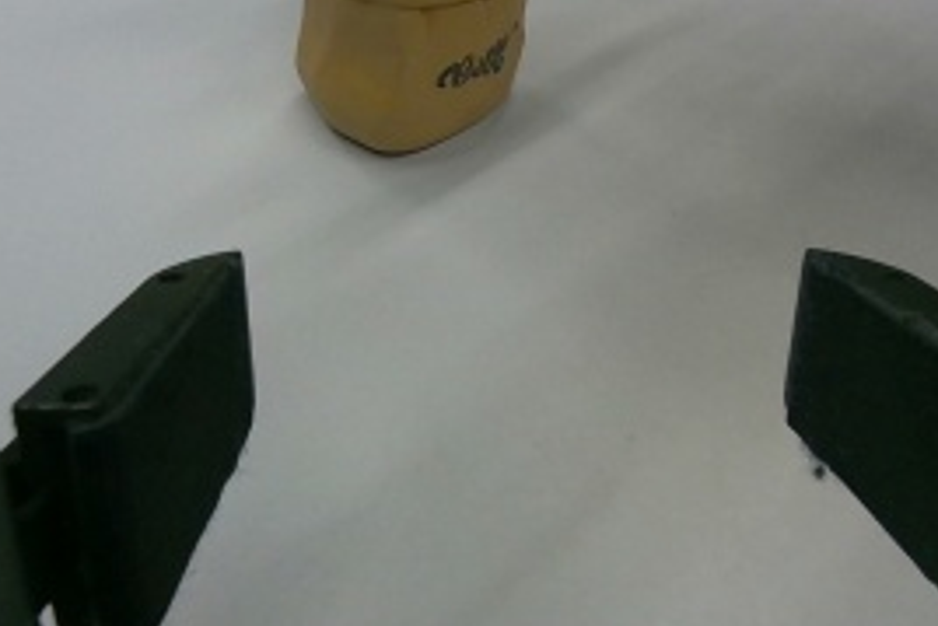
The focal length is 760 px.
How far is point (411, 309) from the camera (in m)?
0.230
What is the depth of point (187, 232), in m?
0.242
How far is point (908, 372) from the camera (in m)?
0.079
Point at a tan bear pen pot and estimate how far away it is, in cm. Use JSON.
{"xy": [414, 29], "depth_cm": 23.7}
